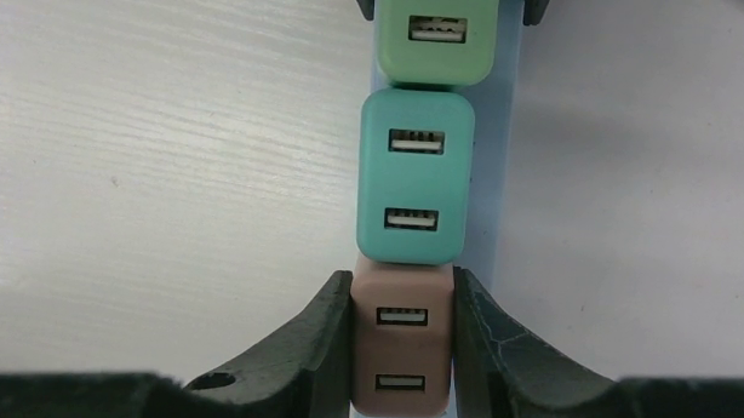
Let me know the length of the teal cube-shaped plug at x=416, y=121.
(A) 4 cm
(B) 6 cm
(A) 4 cm
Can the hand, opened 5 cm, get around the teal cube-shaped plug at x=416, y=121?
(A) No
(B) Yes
(B) Yes
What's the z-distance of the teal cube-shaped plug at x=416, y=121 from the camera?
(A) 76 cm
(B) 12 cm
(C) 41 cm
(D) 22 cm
(B) 12 cm
